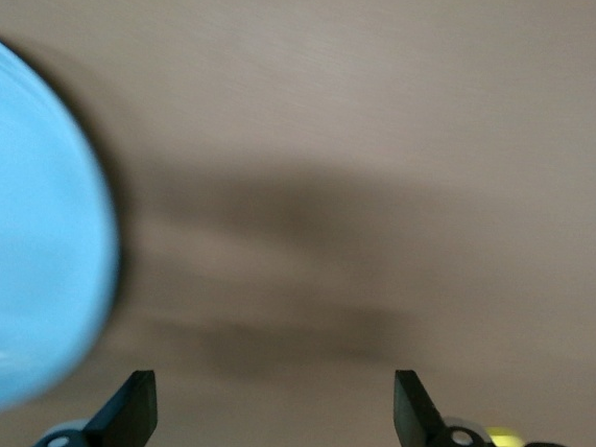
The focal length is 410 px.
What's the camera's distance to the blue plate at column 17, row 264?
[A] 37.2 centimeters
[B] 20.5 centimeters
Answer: B
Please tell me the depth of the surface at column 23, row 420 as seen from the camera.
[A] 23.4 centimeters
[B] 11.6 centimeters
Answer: A
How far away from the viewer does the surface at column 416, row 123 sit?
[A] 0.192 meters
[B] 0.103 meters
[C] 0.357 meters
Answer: A
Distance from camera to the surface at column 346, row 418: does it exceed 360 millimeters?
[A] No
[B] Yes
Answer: A
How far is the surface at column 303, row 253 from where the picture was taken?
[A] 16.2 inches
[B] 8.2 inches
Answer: B
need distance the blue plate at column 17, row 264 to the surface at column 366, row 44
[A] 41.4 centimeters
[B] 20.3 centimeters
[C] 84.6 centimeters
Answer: B
